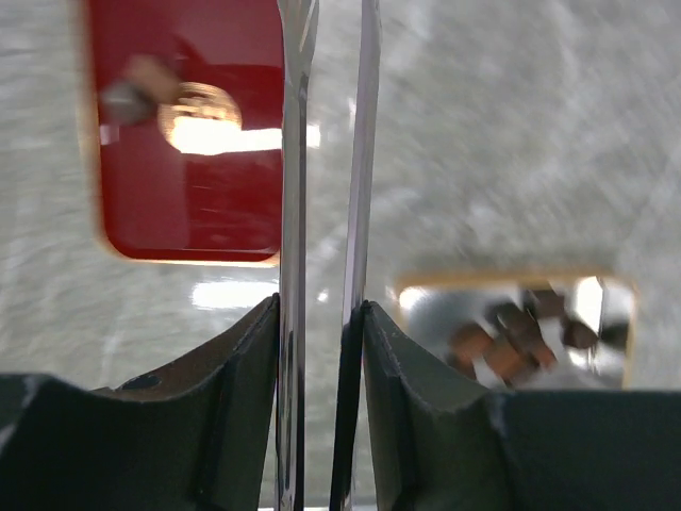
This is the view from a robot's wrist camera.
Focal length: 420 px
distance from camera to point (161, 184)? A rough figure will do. roughly 36 cm
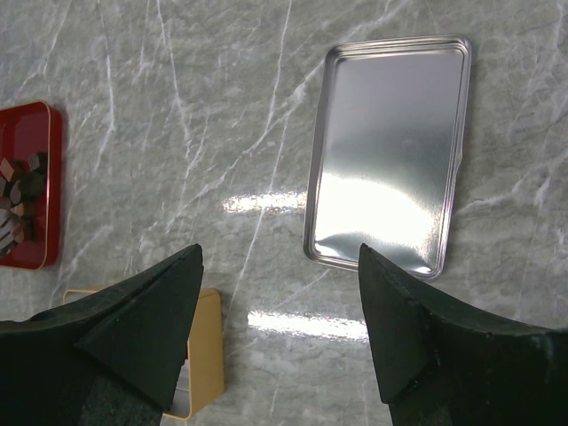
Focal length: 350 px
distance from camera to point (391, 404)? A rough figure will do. roughly 10 cm
